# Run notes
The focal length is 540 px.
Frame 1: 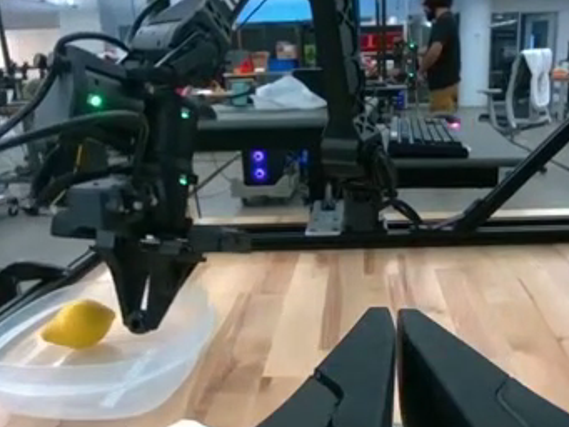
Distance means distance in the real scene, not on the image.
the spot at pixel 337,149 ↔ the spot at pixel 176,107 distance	0.305 metres
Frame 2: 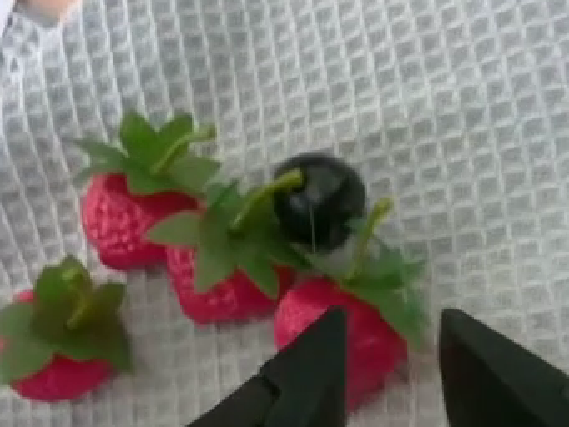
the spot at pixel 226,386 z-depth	0.148 metres
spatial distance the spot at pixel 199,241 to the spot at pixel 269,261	0.018 metres
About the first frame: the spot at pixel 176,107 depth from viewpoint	0.457 metres
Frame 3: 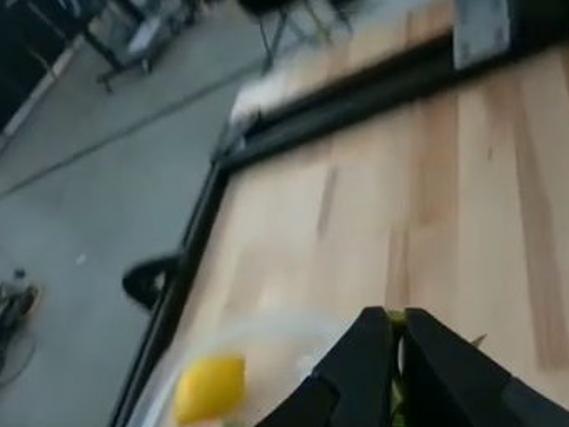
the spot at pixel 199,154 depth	2.752 metres
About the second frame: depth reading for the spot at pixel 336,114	0.158 metres
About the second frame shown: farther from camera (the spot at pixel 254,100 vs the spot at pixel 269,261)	The spot at pixel 254,100
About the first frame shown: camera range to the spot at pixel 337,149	0.717 metres
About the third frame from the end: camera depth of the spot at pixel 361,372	0.074 metres
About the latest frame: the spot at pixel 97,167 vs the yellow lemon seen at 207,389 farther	The spot at pixel 97,167
